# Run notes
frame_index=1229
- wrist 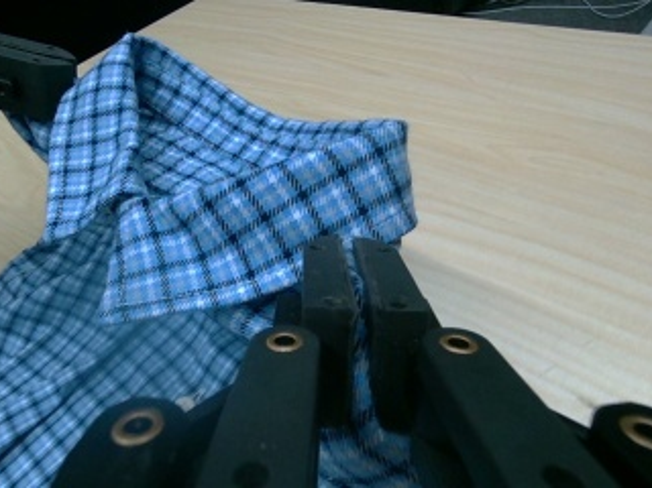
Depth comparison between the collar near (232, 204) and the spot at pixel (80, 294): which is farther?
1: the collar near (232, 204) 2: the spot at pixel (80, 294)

2

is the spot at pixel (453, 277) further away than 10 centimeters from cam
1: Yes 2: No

1

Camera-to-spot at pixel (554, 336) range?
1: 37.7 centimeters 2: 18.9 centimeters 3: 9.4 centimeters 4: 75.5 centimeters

2

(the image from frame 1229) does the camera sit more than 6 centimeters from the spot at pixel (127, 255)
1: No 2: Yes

2

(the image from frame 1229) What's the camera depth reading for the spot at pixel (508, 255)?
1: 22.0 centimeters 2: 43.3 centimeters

1

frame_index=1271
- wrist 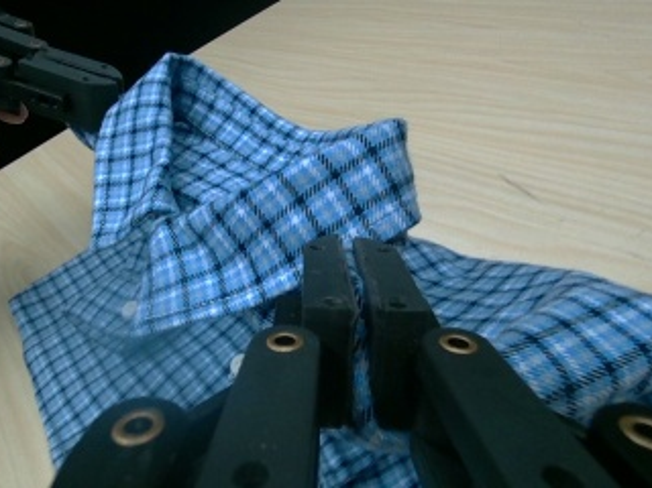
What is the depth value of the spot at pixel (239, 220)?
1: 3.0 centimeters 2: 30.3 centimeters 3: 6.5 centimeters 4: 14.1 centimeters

4

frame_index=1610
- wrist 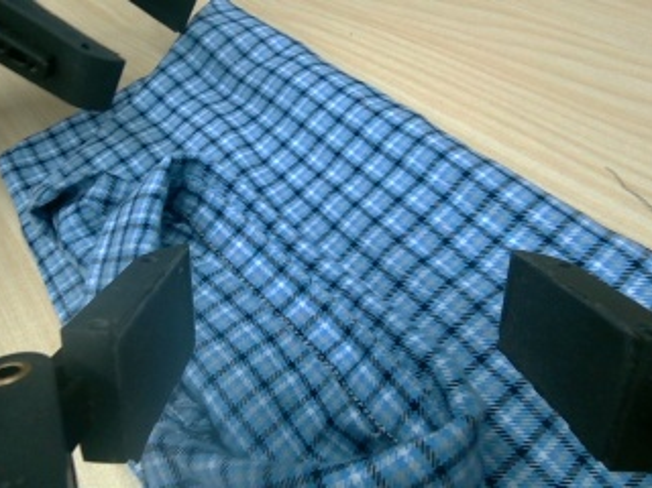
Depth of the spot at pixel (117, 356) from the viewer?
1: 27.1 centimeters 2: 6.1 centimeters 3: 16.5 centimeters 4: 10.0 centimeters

2

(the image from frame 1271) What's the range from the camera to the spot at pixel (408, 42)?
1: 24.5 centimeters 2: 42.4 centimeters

2

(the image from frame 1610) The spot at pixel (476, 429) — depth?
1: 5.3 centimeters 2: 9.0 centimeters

2

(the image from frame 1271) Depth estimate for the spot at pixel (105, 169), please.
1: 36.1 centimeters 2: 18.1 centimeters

2

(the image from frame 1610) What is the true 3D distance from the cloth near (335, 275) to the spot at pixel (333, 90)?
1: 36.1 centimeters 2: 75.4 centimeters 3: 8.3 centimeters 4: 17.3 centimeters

3

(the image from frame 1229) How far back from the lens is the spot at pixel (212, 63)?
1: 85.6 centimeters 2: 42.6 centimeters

2

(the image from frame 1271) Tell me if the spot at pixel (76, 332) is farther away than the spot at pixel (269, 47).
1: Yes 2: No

2

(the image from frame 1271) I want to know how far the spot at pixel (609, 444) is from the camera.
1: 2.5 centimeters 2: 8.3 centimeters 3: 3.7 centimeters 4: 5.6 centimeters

4

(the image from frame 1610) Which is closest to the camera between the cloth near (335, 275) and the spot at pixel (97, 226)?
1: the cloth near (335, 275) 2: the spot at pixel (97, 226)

1

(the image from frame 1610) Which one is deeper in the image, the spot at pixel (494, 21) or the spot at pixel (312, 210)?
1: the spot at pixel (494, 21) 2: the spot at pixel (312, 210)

1

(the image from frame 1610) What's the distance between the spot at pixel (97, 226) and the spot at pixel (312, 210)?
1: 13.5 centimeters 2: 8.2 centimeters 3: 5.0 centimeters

2

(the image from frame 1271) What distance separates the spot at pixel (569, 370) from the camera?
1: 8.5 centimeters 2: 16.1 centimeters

1

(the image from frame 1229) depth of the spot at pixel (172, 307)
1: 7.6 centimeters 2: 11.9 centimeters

2

